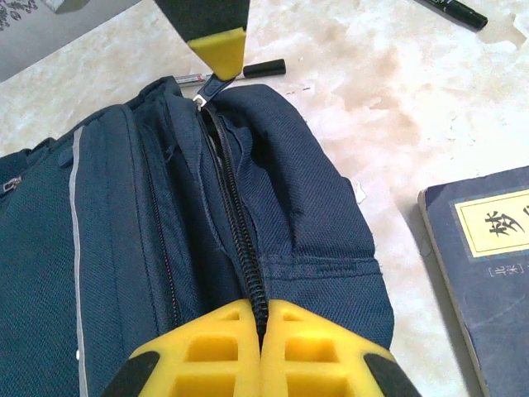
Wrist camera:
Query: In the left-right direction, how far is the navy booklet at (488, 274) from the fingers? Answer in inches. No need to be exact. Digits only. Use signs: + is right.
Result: +4
